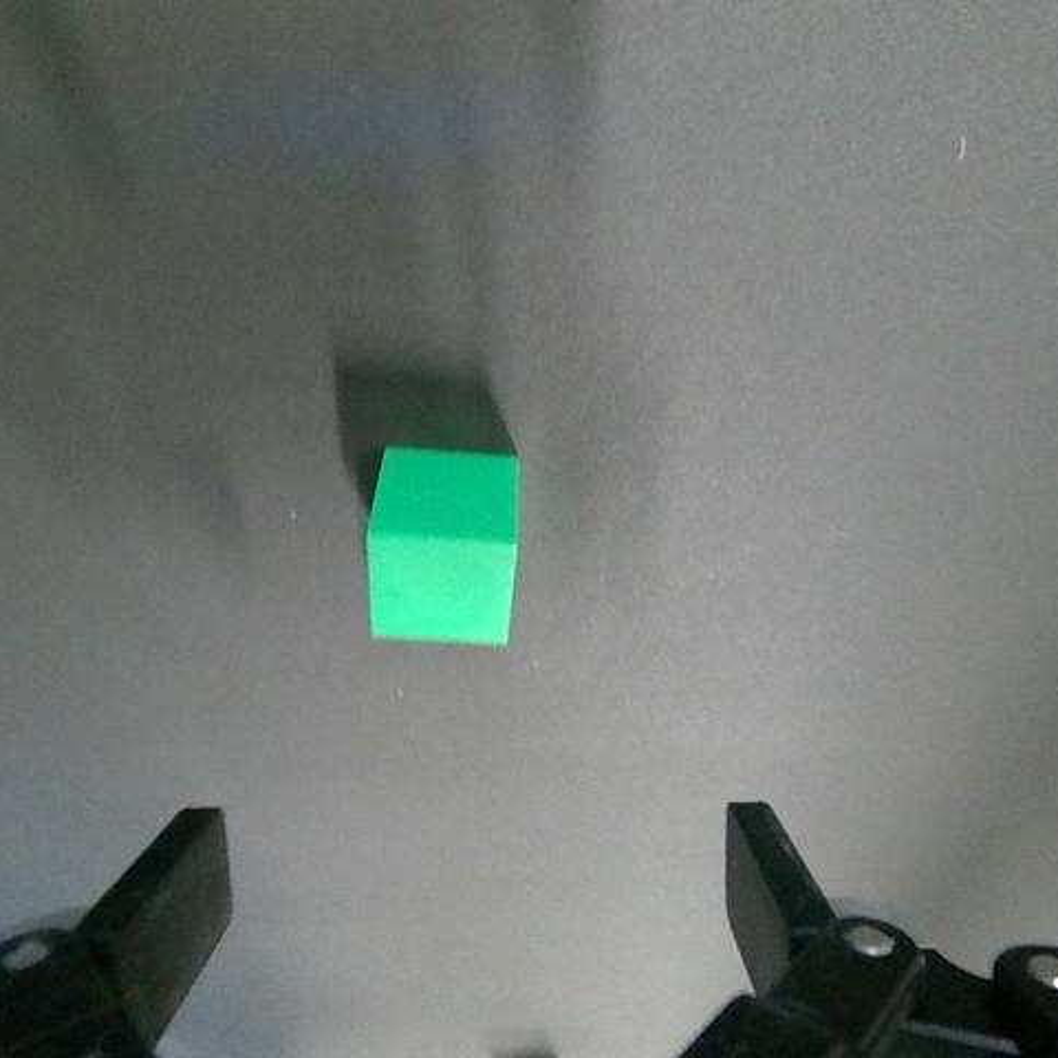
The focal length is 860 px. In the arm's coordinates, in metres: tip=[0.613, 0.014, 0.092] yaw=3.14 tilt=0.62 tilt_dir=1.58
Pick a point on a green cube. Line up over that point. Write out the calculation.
Green cube: at (441, 541)
Spot straight below the gripper: (487, 625)
Offset right in the picture ≈ -0.009 m
Offset up in the picture ≈ 0.027 m
Picture right, in the arm's axes = (cos(yaw), sin(yaw)) = (cos(3.14), sin(3.14)) = (-1.000, 0.002)
Picture up, in the arm's axes = (-sin(yaw), cos(yaw)) = (-0.002, -1.000)
Move = offset right × picture right + offset up × picture up = -0.009 × (-1.000, 0.002) + 0.027 × (-0.002, -1.000) = (0.009, -0.027) m
Target = tip + move = (0.613, 0.014) + (0.009, -0.027) = (0.622, -0.013) m
Distance to move = √(0.009² + (-0.027)²) = 0.028 m
Lined up already (within 0.02 m)? 0.028 ≥ 0.02, so no
